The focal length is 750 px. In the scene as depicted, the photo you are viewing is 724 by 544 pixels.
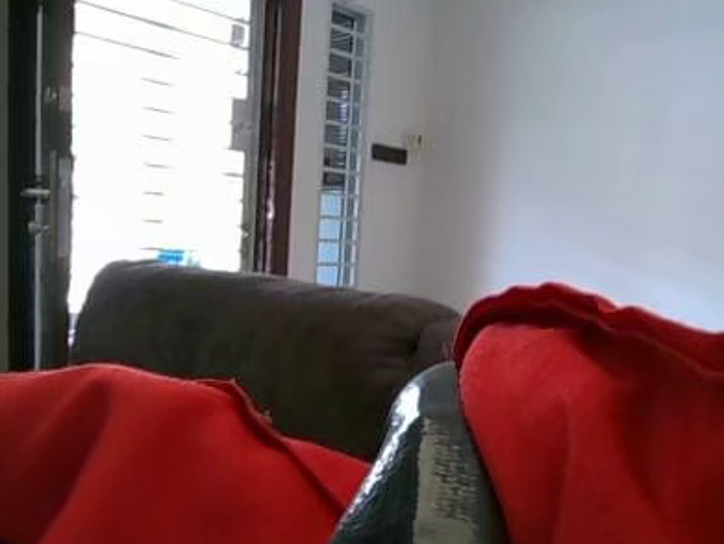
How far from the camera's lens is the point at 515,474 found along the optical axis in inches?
2.40

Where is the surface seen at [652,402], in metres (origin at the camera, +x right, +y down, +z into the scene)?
(0.026, 0.011, 0.063)

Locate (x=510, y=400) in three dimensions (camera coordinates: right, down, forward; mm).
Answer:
(13, 12, 67)

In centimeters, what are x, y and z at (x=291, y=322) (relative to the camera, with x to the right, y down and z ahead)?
(-8.1, 6.0, 89.3)

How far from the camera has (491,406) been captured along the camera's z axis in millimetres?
68

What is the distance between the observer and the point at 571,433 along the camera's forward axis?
61 mm

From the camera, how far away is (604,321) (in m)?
0.073

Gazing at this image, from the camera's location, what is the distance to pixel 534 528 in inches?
2.28

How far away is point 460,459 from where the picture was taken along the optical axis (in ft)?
0.206

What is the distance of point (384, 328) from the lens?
848mm

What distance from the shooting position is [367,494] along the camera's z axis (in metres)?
0.062

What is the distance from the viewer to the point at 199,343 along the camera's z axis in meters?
0.945
